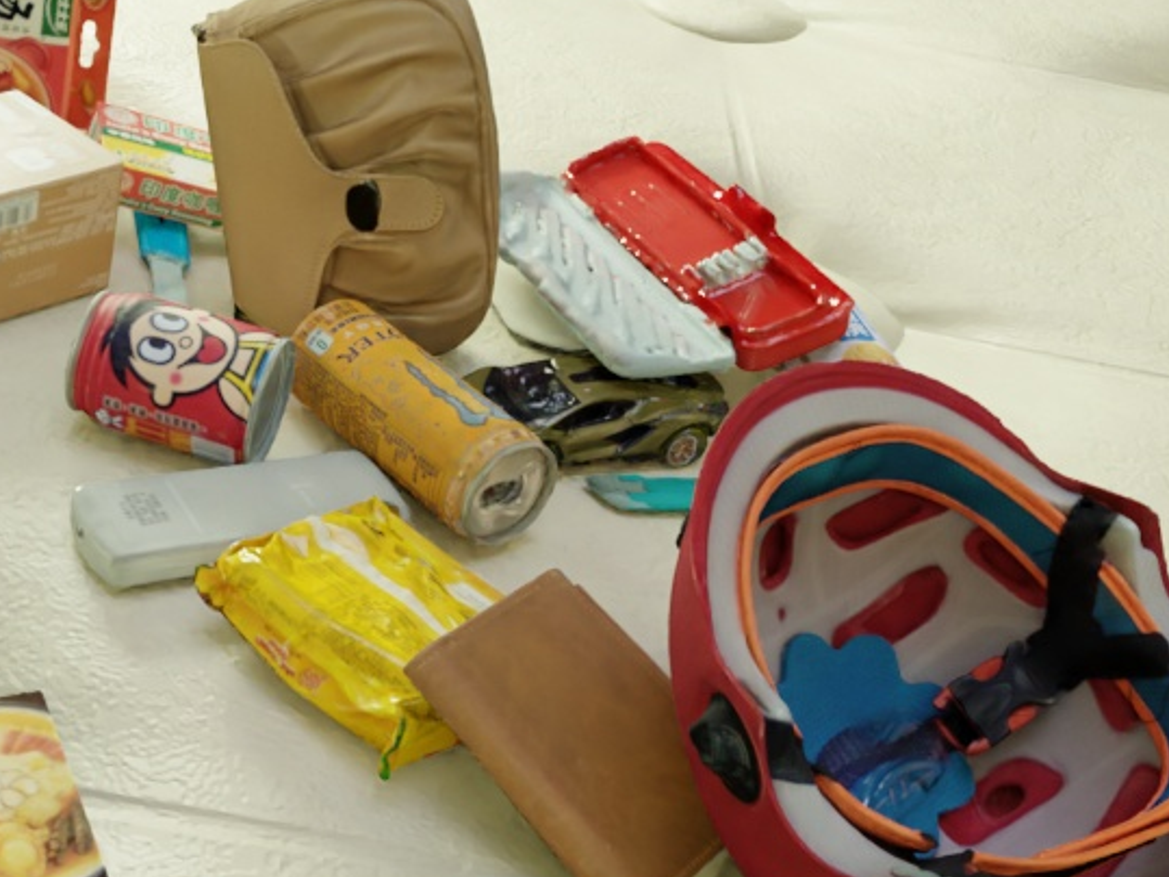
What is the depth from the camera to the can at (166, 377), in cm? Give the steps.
Edge pixels: (77, 345), (284, 409)
True size across the line of sight ≈ 10.2 cm
Size in the image = √((284 − 77)² + (409 − 345)²) = 217 px
Focal length ≈ 1990 px
Distance from the camera = focal length × true size / size in the image = 1990 × 10.2 / 217 = 93.5 cm
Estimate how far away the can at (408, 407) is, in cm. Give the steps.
Edge pixels: (294, 329), (538, 515)
True size across the line of sight ≈ 14.6 cm
Size in the image = √((538 − 294)² + (515 − 329)²) = 307 px
Distance from the camera = focal length × true size / size in the image = 1990 × 14.6 / 307 = 94.6 cm
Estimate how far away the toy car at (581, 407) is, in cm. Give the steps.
Edge pixels: (486, 397), (720, 382)
True size across the line of sight ≈ 11.8 cm
Size in the image = √((720 − 486)² + (397 − 382)²) = 234 px
Distance from the camera = focal length × true size / size in the image = 1990 × 11.8 / 234 = 100.4 cm
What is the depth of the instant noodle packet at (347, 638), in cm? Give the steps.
Edge pixels: (235, 543), (457, 744)
True size across the line of sight ≈ 12.4 cm
Size in the image = √((457 − 235)² + (744 − 543)²) = 299 px
Distance from the camera = focal length × true size / size in the image = 1990 × 12.4 / 299 = 82.5 cm
